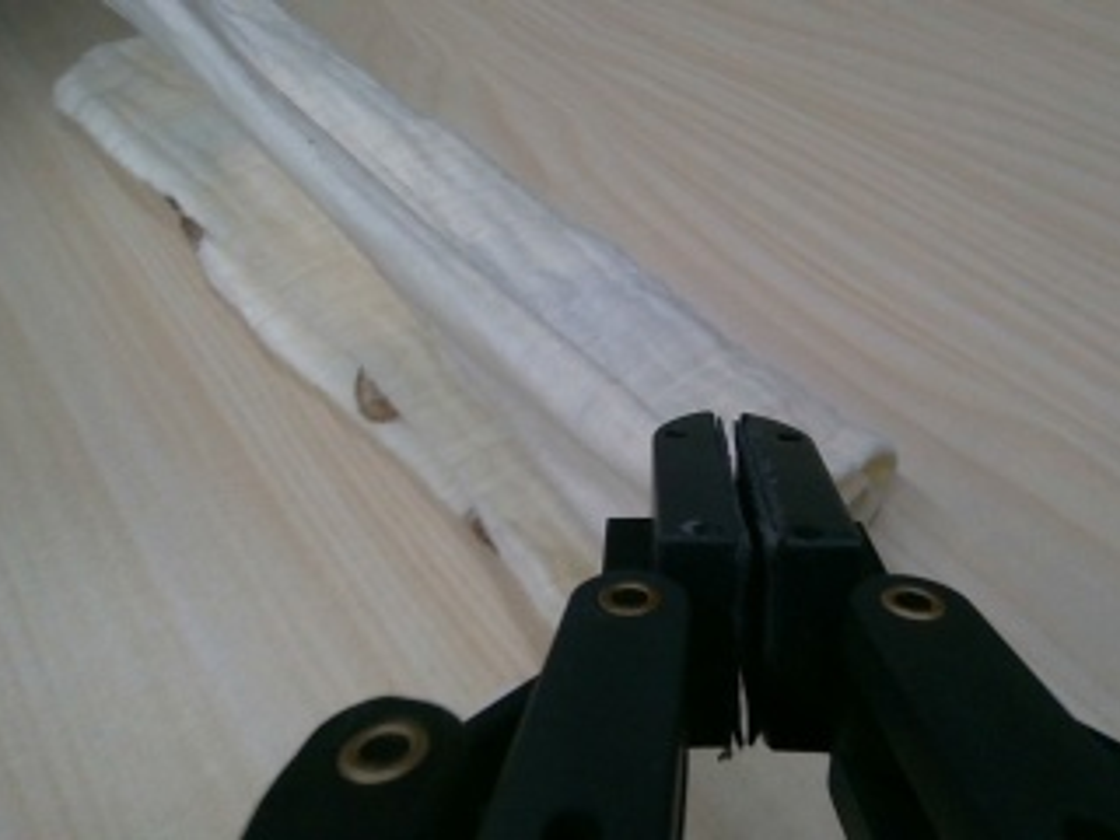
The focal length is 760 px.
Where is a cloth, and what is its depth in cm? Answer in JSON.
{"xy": [509, 404], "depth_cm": 16.9}
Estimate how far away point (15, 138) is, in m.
0.248
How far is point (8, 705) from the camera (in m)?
0.145
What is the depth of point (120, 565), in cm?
16.0
